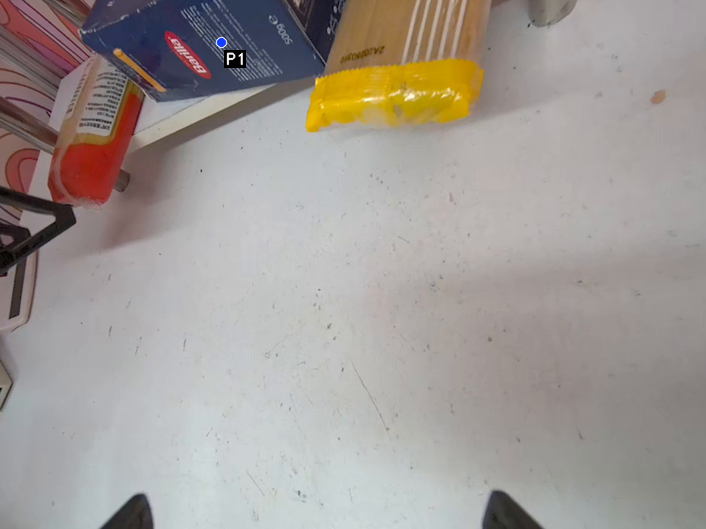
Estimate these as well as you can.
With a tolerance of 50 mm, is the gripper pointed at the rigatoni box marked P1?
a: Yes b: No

b

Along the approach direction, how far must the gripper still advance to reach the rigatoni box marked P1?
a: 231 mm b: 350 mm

a

